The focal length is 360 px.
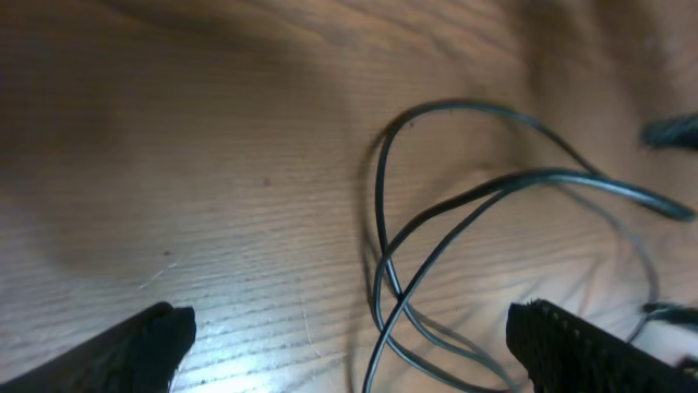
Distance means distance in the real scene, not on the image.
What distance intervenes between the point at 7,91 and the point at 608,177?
445 mm

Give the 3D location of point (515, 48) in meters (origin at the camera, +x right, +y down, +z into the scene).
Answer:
(0.126, -0.115, 0.271)

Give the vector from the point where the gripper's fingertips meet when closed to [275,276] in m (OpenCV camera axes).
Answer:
(-0.039, 0.008, 0.092)

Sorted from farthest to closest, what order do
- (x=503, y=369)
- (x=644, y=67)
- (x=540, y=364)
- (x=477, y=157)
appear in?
(x=644, y=67), (x=503, y=369), (x=477, y=157), (x=540, y=364)

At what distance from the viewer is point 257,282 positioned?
182 mm

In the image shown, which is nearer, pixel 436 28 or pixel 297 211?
pixel 297 211

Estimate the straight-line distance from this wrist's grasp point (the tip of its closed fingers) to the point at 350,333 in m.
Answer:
0.128

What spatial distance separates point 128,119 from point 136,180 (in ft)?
0.085

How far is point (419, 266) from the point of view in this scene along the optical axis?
0.238 metres

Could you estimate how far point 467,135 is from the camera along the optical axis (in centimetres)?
25.1

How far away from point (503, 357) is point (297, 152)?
0.243 m

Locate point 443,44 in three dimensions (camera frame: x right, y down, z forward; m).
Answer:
(0.061, -0.101, 0.234)

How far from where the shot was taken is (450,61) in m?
0.238

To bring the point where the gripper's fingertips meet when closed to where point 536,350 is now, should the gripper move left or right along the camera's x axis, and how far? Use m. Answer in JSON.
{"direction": "right", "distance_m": 0.045}

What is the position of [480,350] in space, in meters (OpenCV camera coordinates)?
(0.101, 0.121, 0.277)

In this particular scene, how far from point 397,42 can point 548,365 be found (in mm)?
190

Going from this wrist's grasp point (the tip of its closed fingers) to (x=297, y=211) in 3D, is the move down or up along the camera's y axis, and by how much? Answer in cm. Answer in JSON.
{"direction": "up", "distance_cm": 2.6}

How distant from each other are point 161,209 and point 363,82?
0.413 feet

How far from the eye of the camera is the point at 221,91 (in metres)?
0.167

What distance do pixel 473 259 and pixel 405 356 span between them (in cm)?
8.6

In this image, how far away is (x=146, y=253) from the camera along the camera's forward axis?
0.512ft

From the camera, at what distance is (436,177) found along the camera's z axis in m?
0.240

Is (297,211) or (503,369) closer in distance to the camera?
(297,211)

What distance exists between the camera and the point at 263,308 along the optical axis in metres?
0.185

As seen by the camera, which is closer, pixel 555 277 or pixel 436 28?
pixel 436 28

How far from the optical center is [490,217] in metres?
0.270

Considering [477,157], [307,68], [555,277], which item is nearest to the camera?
[307,68]
